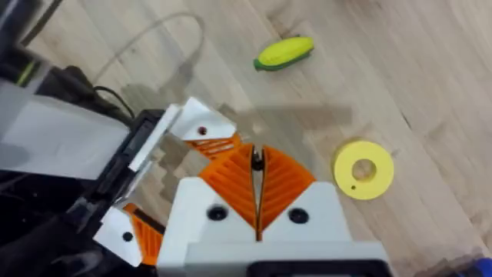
1. In the real world, how wide is the yellow-green vegetable?
3.9 cm
2. The yellow-green vegetable: how long?
9.1 cm
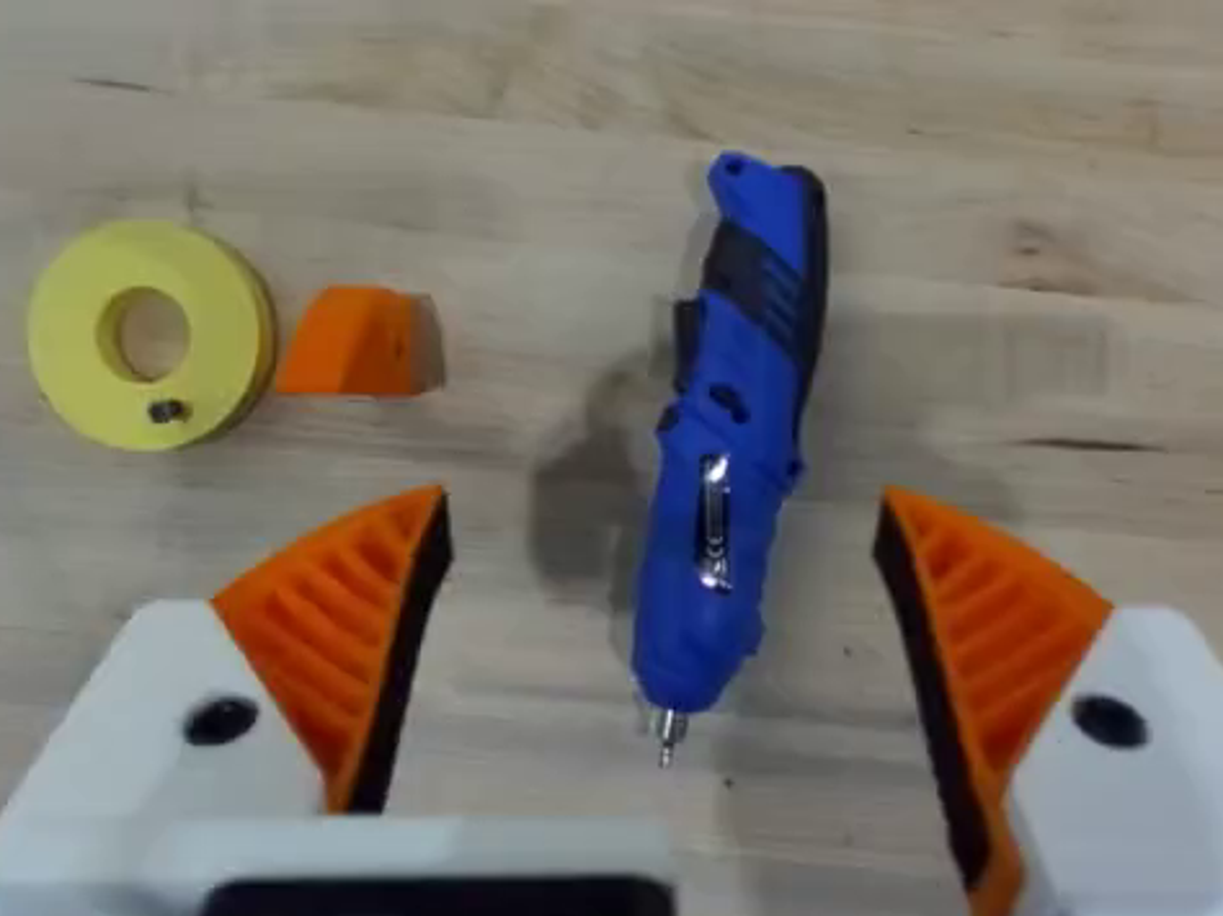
3. In the real world, how wide is the blue screwdriver?
5.4 cm
4. The blue screwdriver: how long?
20.1 cm
